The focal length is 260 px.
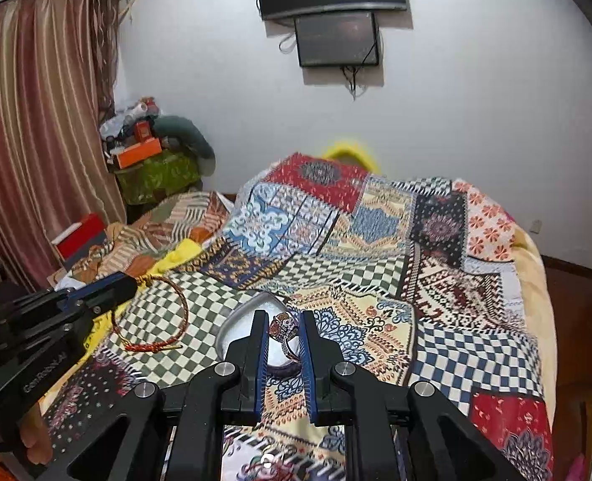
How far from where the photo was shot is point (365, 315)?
1.055ft

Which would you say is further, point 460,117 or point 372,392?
point 460,117

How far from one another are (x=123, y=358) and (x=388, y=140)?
1.385 metres

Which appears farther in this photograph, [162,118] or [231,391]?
[162,118]

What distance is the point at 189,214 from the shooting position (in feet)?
3.362

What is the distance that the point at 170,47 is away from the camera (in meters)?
1.265

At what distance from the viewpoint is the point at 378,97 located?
3.667ft

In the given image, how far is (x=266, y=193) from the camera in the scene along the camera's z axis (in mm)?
605

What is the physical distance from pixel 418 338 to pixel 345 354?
0.293 ft

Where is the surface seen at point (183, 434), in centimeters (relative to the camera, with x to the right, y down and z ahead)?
(-2.7, 4.8, 4.6)

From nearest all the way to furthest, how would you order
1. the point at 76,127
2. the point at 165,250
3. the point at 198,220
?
the point at 165,250
the point at 198,220
the point at 76,127

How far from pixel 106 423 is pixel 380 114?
141.2 centimetres

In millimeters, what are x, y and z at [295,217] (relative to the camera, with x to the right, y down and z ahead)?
(-1, -52, 577)

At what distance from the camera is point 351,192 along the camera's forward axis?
0.654m

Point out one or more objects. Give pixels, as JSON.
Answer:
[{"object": "ring", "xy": [283, 328]}]

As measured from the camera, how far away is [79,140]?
1.216 meters

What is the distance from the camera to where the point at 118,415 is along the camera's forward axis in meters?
0.046

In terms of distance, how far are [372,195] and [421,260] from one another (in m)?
0.286
